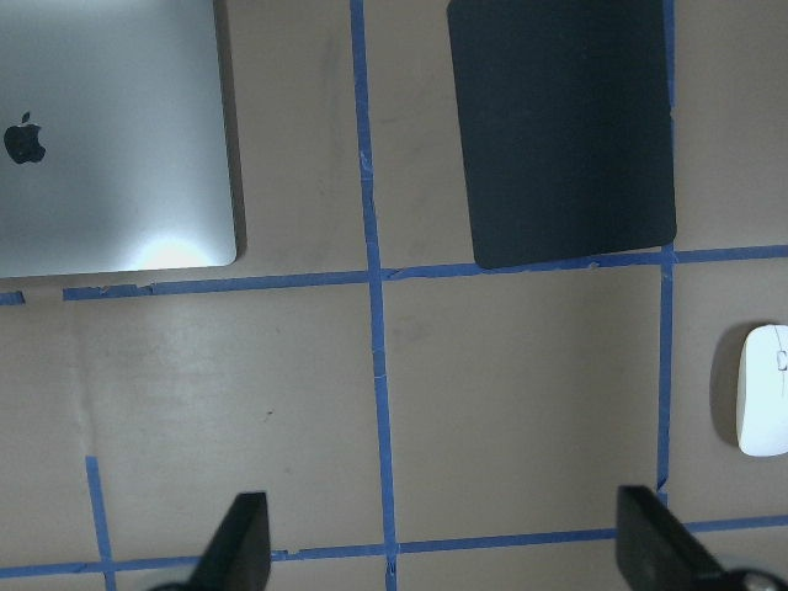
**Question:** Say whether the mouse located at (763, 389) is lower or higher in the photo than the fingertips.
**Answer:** The mouse located at (763, 389) is higher in the photo.

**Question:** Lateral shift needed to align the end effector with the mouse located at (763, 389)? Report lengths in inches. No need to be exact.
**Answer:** 11 in to the right or so.

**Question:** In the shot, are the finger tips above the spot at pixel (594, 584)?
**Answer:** Yes.

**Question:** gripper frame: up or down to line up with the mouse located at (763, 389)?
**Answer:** Shift down.

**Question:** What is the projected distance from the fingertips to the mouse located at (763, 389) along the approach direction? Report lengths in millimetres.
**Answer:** The mouse located at (763, 389) is 305 mm ahead.

